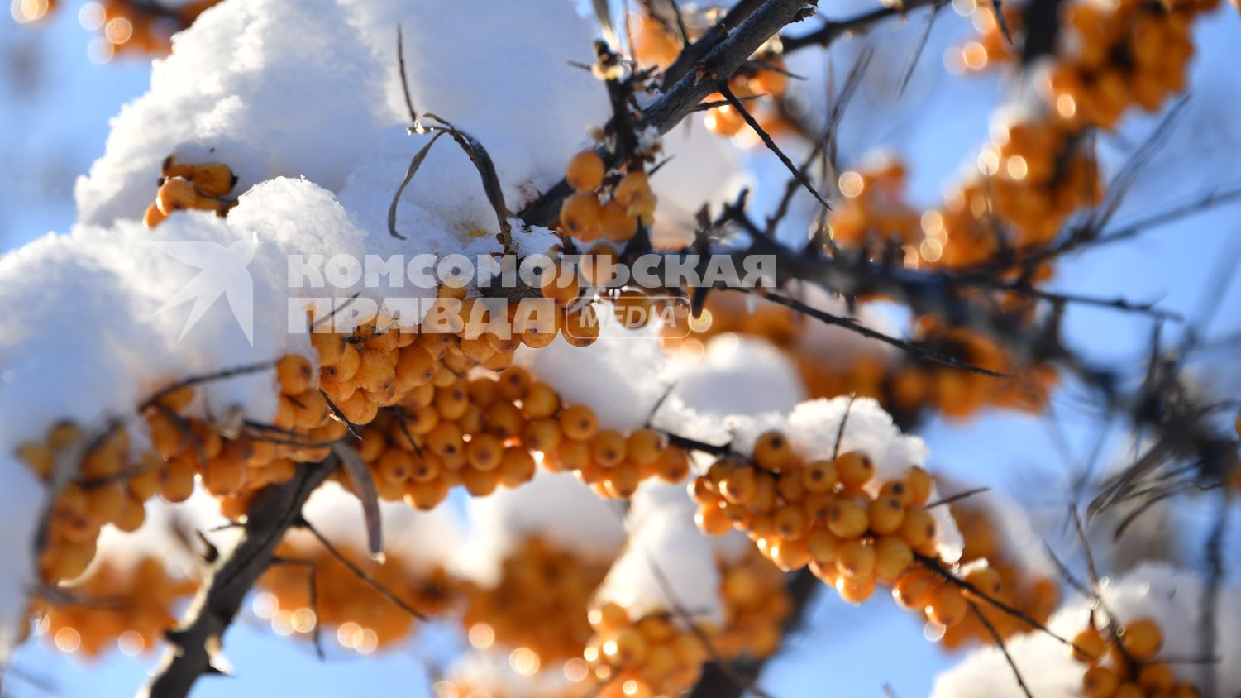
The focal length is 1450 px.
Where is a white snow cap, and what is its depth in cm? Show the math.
Position in the image: (350, 87)
Edges: (112, 130), (593, 30)
Size in the image = √((593 - 112)² + (130 - 30)²) = 491 px
Physical size ≈ 9.5 cm
Depth = focal length · physical size / size in the image = 1450 · 9.5 / 491 = 28.1 cm
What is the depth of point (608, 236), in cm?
23.0
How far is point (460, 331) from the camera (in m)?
0.241
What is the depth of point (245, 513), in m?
0.293
